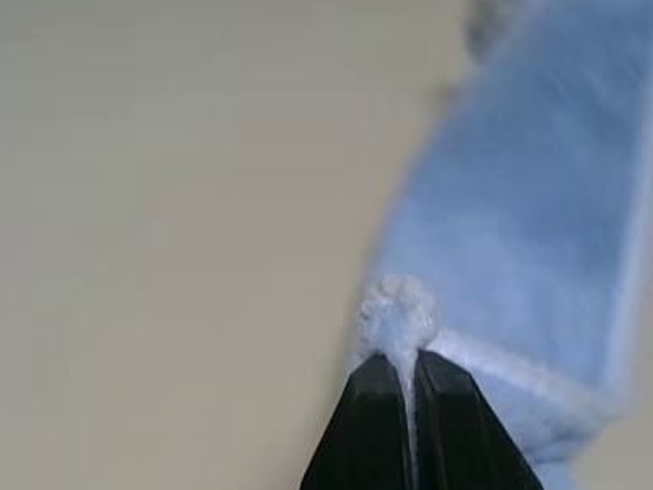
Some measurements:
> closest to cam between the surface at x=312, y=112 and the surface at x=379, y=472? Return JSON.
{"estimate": "surface at x=379, y=472"}
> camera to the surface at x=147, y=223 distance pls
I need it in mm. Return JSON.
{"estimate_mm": 298}
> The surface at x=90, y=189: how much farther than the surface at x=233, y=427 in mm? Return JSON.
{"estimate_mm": 105}
